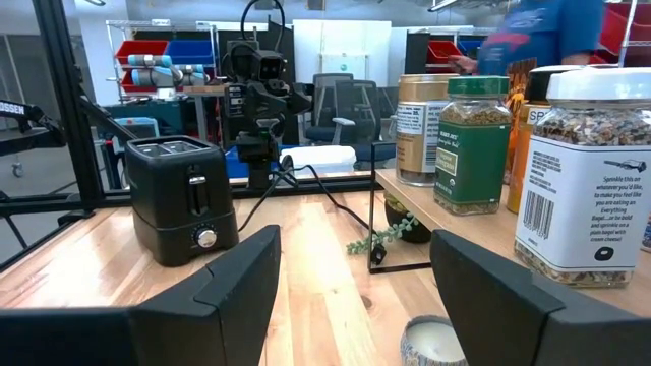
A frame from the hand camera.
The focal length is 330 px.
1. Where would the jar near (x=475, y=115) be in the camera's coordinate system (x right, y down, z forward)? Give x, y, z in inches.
[4.3, -2.0, 9.5]
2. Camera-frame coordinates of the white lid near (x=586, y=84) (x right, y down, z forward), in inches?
[4.6, -1.8, 5.8]
